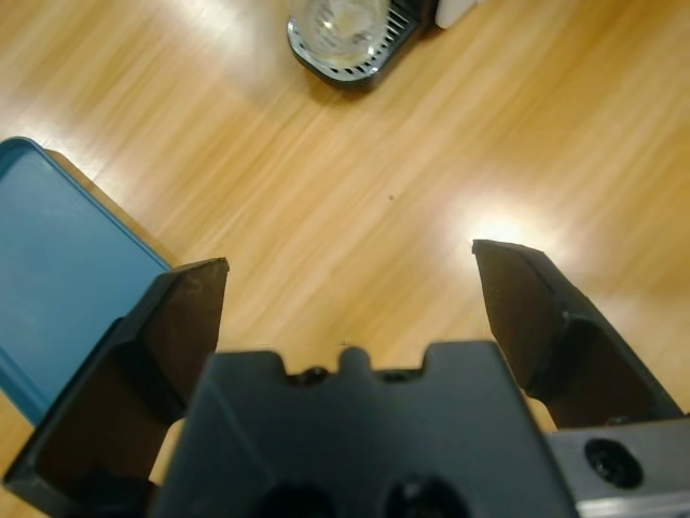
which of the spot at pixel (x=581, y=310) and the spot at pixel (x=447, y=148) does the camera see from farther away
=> The spot at pixel (x=447, y=148), by depth.
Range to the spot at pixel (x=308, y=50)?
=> It's about 9.2 in away.
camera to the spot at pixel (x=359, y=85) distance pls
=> Estimated at 9.7 in.
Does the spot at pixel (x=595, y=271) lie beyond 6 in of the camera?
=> Yes
